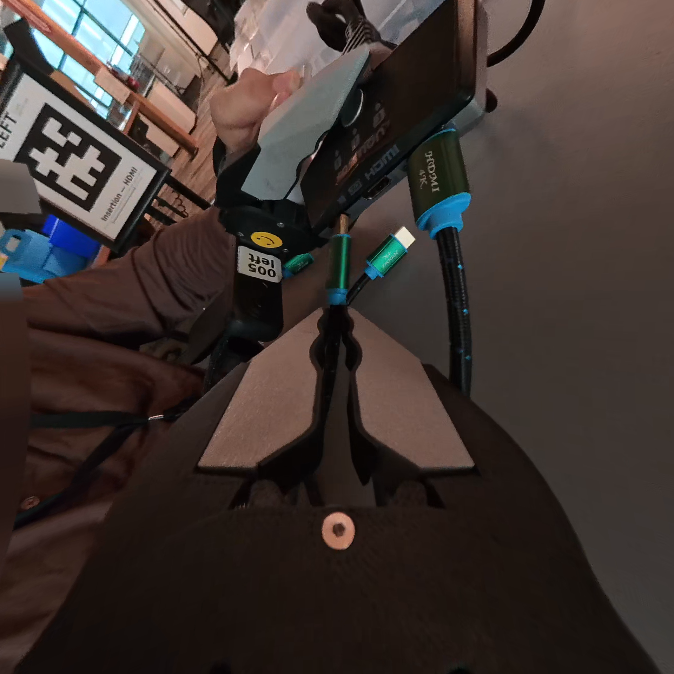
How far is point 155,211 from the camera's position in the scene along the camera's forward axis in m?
0.766

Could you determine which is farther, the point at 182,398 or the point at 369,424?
the point at 182,398

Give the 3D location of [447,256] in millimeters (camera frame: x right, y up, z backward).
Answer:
(37, 27, -96)

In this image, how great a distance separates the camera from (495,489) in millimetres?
60

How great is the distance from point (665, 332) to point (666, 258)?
36mm

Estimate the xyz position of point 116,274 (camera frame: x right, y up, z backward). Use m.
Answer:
(-0.307, 0.087, -0.393)

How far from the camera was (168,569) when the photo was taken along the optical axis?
45mm

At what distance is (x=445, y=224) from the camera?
0.311 ft

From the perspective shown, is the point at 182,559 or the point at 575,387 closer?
the point at 182,559

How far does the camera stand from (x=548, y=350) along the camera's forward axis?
0.146 metres

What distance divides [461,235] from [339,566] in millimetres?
207

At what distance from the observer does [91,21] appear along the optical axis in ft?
15.991

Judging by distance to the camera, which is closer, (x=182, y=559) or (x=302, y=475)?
(x=182, y=559)

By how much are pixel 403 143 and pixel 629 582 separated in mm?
184

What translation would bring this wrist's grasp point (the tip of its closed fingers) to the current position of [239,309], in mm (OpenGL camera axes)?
(-72, 7, -58)

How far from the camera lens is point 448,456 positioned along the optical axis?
0.219ft

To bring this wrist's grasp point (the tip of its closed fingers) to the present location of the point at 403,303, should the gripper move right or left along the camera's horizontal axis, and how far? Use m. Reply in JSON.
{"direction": "right", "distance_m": 0.050}

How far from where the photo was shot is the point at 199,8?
9.659ft

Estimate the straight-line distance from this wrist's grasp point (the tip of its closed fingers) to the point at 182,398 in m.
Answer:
0.342

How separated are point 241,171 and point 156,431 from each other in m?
0.335

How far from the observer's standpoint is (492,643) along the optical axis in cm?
3.8

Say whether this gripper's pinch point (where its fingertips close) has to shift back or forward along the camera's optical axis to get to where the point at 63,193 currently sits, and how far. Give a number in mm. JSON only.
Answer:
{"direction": "forward", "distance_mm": 487}

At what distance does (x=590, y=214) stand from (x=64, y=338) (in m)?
0.530

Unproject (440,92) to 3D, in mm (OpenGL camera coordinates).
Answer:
(33, 78, -91)

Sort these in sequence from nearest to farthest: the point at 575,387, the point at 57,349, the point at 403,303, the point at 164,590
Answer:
the point at 164,590, the point at 575,387, the point at 403,303, the point at 57,349

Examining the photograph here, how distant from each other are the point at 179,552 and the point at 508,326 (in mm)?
173

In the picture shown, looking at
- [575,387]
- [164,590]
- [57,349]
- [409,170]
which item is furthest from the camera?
[57,349]
